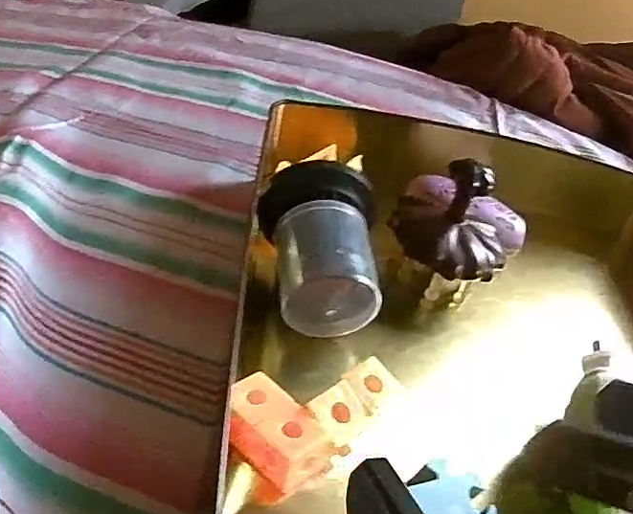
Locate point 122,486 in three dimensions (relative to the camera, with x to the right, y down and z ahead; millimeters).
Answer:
(-69, 85, 197)

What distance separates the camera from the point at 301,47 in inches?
21.50

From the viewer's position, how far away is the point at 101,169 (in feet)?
1.14

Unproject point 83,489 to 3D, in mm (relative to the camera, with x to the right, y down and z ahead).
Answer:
(-83, 86, 191)

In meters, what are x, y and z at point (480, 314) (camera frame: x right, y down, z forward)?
(0.089, 0.029, 0.307)

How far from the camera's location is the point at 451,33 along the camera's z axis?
0.78 m

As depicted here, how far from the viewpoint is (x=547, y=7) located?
93.1cm

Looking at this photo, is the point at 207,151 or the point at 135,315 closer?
the point at 135,315

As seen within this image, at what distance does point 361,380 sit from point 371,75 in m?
0.37

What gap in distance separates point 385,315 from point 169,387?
11.3cm

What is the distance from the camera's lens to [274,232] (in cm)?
26.5

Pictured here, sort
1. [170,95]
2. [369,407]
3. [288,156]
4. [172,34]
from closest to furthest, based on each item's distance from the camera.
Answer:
1. [369,407]
2. [288,156]
3. [170,95]
4. [172,34]

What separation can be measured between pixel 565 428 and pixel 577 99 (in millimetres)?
492

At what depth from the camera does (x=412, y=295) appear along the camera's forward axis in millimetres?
306

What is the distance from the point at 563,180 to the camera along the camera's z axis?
0.37 metres

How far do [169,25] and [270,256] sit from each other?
0.38 metres

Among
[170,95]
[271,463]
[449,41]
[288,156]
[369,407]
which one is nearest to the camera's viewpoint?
[271,463]

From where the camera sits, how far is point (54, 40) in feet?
1.64

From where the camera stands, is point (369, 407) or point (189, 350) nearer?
point (369, 407)

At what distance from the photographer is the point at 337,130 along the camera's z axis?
0.35 m

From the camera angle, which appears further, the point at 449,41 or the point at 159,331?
the point at 449,41

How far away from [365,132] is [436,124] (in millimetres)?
46

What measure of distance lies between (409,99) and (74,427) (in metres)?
0.39
